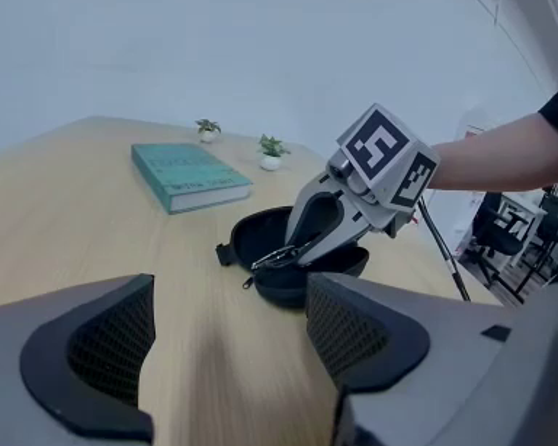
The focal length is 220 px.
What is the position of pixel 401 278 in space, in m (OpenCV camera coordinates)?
(0.190, 0.091, 0.339)

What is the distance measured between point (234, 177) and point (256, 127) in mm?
658

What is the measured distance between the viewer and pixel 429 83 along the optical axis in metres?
1.105

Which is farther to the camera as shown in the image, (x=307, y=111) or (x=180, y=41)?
(x=307, y=111)

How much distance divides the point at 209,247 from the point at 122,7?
1.051 metres

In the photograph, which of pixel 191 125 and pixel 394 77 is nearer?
pixel 191 125

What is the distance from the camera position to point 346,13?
0.754 metres

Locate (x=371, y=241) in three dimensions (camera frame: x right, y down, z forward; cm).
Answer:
(16.9, 3.8, 41.2)

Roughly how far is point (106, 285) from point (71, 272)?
0.609 feet

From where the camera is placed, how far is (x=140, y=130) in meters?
0.635

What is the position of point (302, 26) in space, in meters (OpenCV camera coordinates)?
(0.152, -0.859, 0.744)

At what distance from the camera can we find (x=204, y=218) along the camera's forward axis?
331mm

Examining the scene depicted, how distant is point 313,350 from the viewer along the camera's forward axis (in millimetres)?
209

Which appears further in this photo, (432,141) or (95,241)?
(432,141)

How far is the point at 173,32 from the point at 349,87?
88.8 cm

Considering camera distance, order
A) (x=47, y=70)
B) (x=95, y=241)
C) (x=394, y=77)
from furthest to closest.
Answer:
1. (x=394, y=77)
2. (x=47, y=70)
3. (x=95, y=241)

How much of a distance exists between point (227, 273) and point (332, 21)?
115.3cm

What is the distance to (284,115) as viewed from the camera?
0.962 metres

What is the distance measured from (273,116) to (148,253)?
2.968 ft

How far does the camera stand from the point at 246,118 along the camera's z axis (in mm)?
917

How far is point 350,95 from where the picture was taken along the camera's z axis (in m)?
1.002

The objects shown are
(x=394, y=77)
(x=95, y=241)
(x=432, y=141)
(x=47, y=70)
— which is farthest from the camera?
(x=432, y=141)

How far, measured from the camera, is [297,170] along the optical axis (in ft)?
2.175
